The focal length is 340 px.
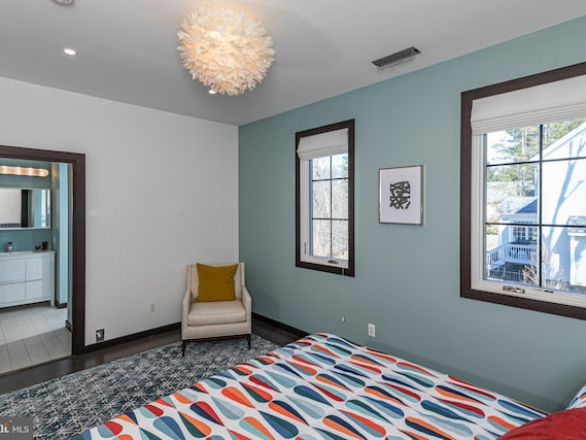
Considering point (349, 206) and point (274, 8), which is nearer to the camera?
point (274, 8)

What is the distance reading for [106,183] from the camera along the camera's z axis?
12.1 feet

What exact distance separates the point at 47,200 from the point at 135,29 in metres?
4.38

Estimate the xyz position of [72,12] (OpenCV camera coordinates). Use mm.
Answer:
(-1343, -1261, 2063)

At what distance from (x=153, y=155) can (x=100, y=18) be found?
203 centimetres

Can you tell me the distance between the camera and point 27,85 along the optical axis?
10.5 feet

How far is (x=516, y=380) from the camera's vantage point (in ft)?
7.90

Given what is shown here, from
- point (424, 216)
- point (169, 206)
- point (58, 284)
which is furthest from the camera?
point (58, 284)

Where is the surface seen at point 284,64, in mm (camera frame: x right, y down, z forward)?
(-67, -1277, 2787)

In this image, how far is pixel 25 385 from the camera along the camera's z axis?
283 cm

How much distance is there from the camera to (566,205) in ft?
7.43

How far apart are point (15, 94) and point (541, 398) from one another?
4935 millimetres

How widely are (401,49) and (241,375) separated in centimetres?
249

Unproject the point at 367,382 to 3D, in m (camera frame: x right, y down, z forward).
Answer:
(0.38, 0.84, 1.75)

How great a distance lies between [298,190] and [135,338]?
101 inches

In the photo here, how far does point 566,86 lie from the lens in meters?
2.18

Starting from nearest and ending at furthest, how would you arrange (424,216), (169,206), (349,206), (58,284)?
(424,216) → (349,206) → (169,206) → (58,284)

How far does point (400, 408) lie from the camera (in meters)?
1.52

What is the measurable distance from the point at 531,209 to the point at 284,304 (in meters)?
2.78

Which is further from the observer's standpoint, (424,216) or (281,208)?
(281,208)

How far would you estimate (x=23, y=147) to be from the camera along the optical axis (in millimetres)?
3169

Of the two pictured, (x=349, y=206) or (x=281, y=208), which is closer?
(x=349, y=206)

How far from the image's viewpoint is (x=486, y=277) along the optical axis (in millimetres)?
2637
